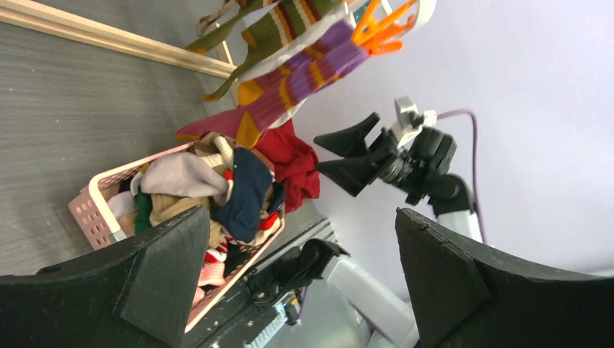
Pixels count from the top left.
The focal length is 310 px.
Seen from the camera, the spot at (407, 244) lies at a depth of 13.1 centimeters.
Between the spot at (249, 133) and the spot at (179, 294), the one closer to the camera is the spot at (179, 294).
The spot at (288, 134) appears at a camera distance of 78.7 centimeters.
In terms of distance to the camera, between the spot at (245, 247) and the spot at (392, 274) the larger belongs to the spot at (392, 274).
The estimated distance from the spot at (249, 133) to the spot at (288, 134) is 31.4 centimeters.
The straight-line distance between the spot at (245, 247) and the spot at (392, 274) is 52.2 centimeters.
The spot at (461, 25) is at a depth of 72.5 centimeters.
